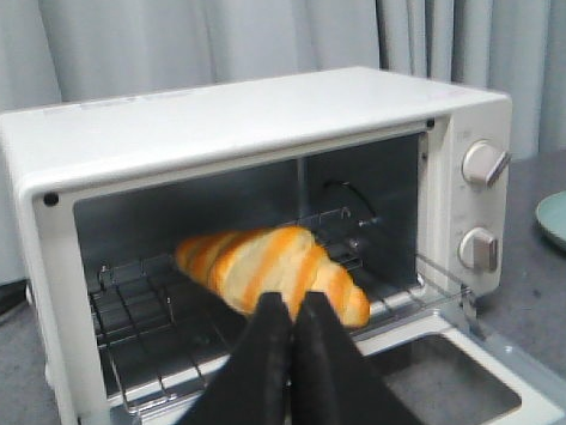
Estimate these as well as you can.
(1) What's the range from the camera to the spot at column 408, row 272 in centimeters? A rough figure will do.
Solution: 51
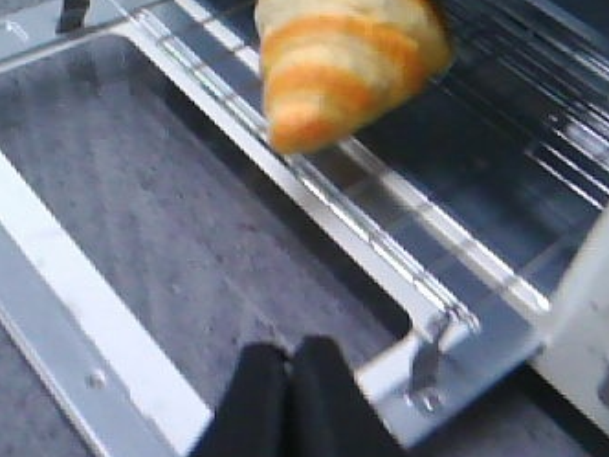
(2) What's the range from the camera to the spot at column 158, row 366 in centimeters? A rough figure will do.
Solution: 33
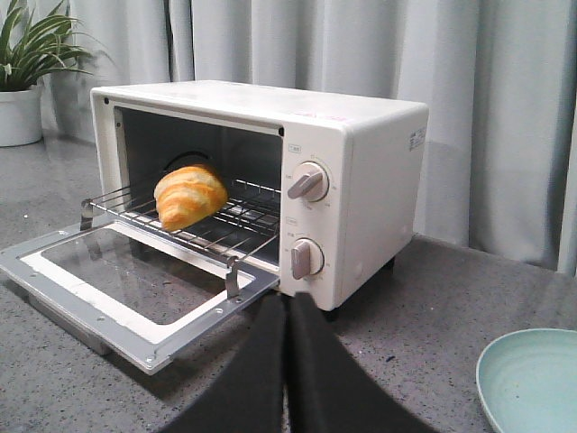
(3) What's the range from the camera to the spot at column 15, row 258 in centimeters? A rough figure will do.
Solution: 49
